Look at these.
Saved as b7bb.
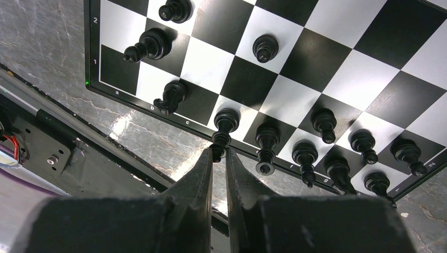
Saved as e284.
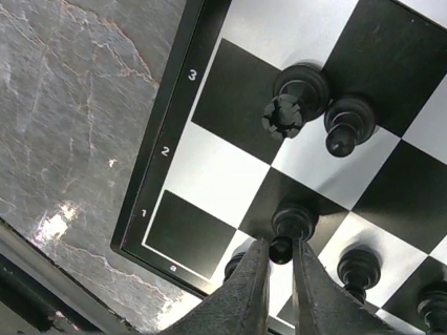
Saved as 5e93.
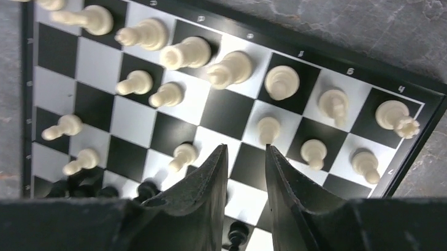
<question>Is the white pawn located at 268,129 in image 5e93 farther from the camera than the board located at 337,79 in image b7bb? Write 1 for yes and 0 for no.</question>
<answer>1</answer>
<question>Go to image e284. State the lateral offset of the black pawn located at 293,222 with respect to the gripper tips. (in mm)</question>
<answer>right by 4</answer>
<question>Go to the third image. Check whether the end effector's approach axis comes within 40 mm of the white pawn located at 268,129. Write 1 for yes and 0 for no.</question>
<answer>1</answer>
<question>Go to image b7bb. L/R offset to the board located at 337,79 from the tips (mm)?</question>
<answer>right by 76</answer>
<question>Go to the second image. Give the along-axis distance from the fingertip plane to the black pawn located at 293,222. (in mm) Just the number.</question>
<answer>13</answer>
